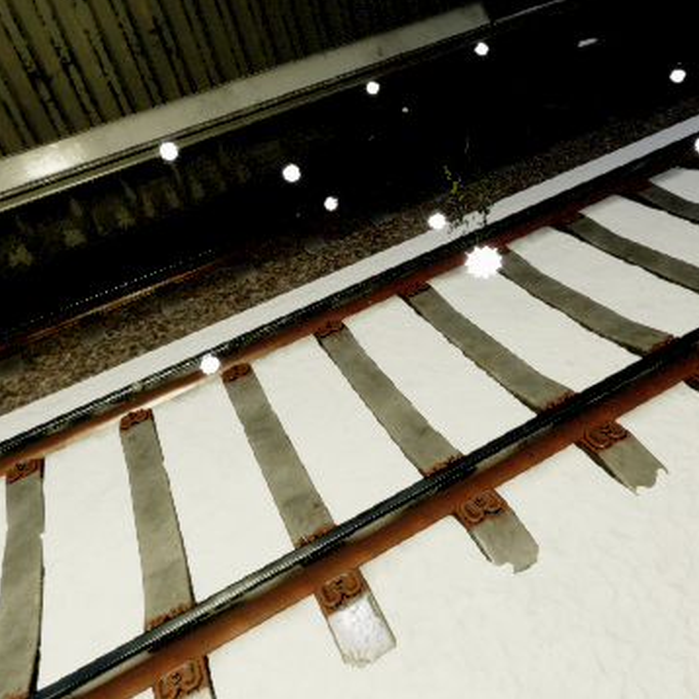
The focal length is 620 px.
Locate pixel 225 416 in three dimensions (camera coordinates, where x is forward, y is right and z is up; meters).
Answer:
(4.39, -0.85, -0.45)

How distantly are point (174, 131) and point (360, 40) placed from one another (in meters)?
2.01

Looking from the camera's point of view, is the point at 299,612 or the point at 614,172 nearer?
the point at 299,612

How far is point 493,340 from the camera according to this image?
4.24 metres

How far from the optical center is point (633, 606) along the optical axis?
2638 mm

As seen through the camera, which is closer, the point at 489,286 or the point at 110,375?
the point at 489,286

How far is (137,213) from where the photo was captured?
5820 millimetres

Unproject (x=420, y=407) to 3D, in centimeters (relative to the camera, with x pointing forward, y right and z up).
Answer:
(398, 46, -35)

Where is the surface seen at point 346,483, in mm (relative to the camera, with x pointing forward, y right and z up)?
(3593, -10, -736)

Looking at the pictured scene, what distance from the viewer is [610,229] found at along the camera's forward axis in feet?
16.7

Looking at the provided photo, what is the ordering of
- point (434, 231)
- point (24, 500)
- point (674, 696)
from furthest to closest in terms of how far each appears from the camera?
point (434, 231), point (24, 500), point (674, 696)

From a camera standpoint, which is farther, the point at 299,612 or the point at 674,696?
the point at 299,612

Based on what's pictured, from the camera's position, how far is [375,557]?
304 centimetres

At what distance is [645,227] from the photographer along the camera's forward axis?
4976mm

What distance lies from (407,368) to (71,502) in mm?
2310

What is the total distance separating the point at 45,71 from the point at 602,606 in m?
5.52

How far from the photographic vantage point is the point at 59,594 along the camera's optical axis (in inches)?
139

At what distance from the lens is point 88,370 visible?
571cm

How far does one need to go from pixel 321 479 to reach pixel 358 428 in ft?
1.46

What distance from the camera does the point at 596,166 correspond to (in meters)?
6.40

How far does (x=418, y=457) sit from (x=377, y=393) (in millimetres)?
718

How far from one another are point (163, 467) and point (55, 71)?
3.50 metres

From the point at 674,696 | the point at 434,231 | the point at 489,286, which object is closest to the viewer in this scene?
the point at 674,696
